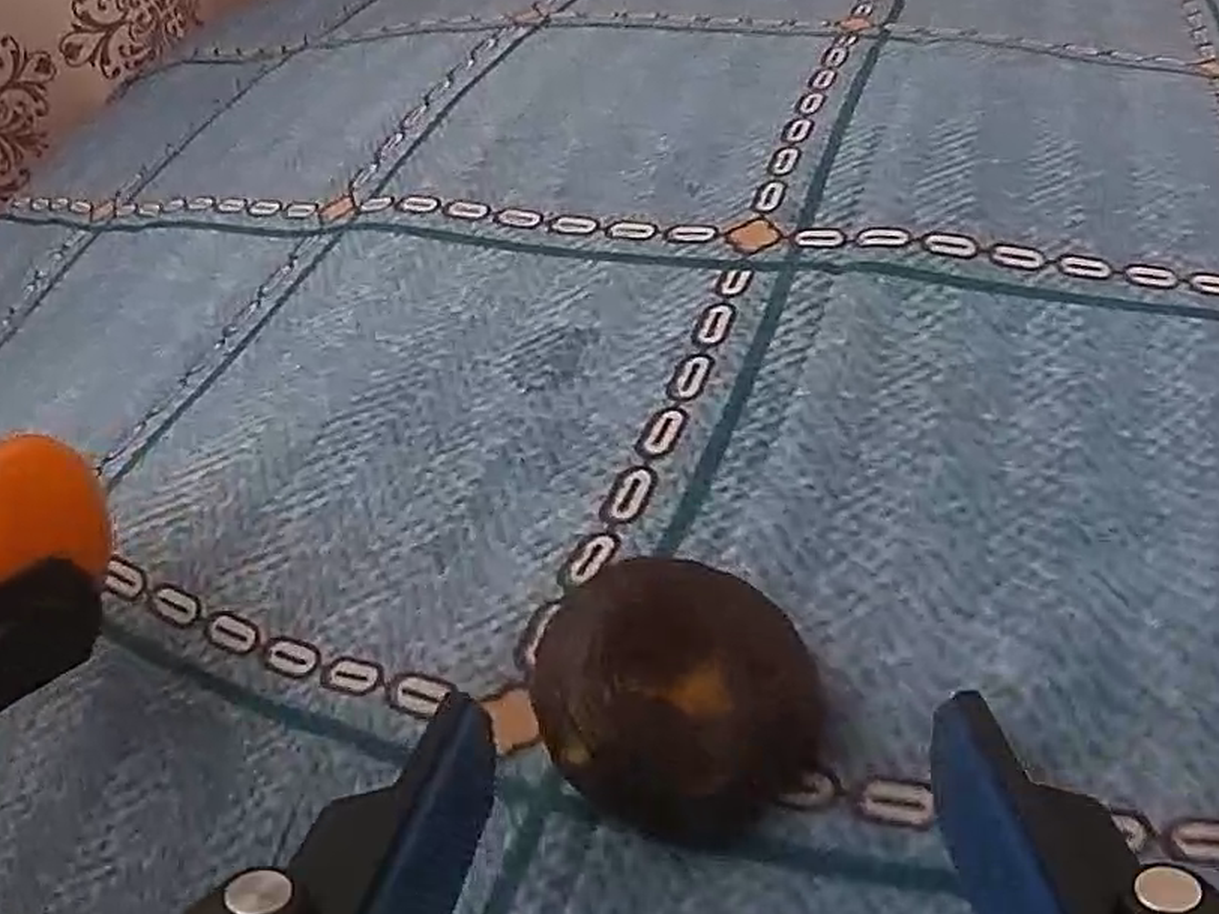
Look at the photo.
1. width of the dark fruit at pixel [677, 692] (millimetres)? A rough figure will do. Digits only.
40
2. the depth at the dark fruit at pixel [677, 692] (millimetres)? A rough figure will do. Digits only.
120
